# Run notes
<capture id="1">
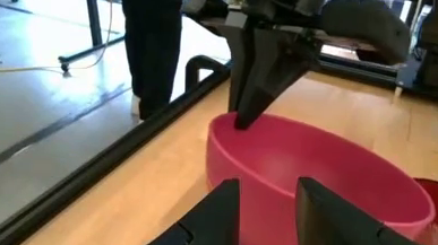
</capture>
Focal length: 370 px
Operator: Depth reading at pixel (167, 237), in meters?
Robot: about 0.07 m
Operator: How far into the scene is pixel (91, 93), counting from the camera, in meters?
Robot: about 2.34 m
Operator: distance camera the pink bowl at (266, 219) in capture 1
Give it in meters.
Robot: about 0.19 m
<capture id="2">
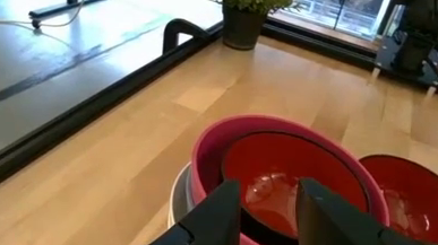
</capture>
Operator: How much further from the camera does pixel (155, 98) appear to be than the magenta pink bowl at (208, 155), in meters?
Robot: about 0.25 m
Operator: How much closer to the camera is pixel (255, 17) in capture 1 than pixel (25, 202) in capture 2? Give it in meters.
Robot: 0.07 m
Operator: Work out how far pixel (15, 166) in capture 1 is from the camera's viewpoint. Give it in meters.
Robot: about 1.70 m
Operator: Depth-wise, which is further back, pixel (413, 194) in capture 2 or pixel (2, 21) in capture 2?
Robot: pixel (2, 21) in capture 2
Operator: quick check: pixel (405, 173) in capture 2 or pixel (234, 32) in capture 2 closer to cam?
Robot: pixel (405, 173) in capture 2
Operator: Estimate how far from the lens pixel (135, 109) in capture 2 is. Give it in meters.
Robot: about 0.49 m
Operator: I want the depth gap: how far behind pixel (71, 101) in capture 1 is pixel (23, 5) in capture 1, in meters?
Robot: about 1.52 m
